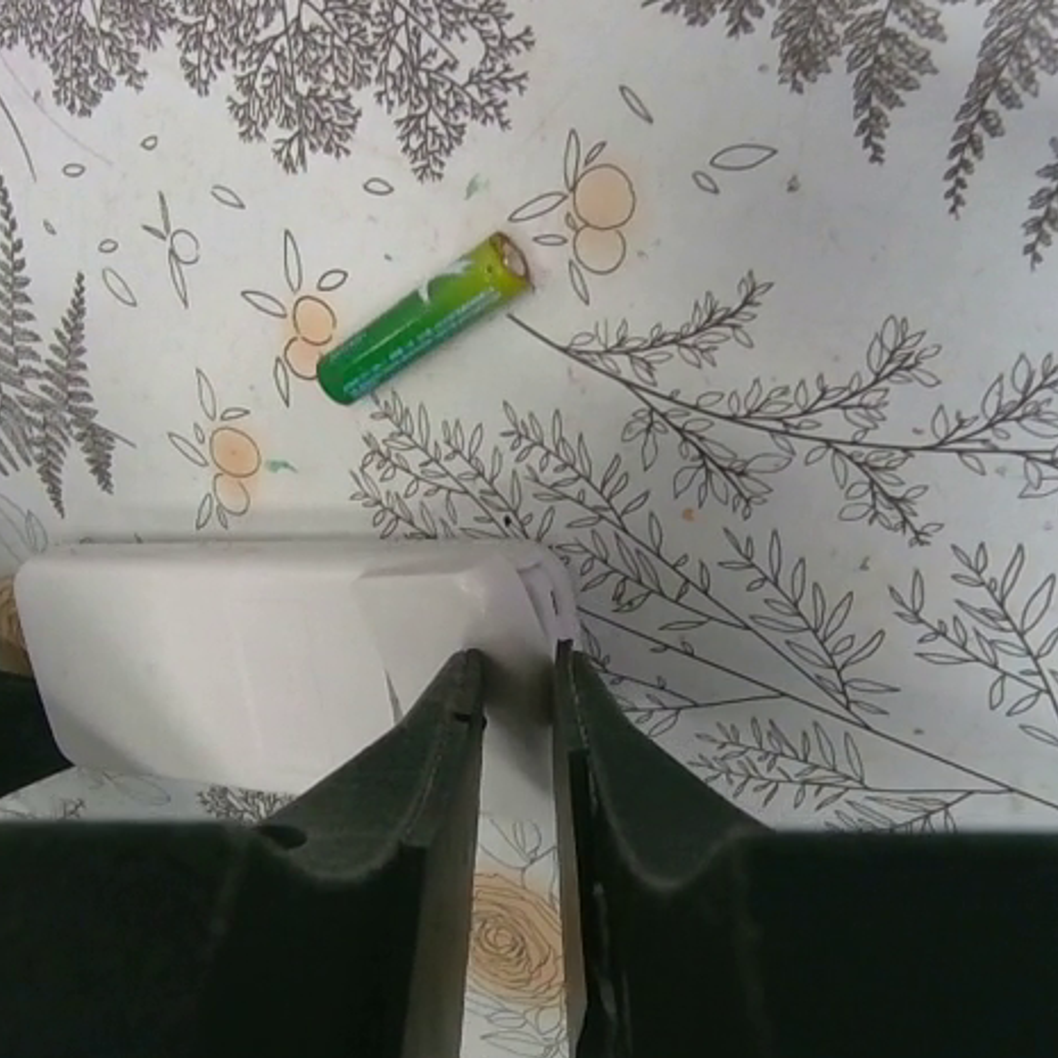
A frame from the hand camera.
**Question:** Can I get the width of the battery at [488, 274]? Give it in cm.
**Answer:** Roughly 1.0 cm.

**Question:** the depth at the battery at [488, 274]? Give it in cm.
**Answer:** Roughly 14.8 cm.

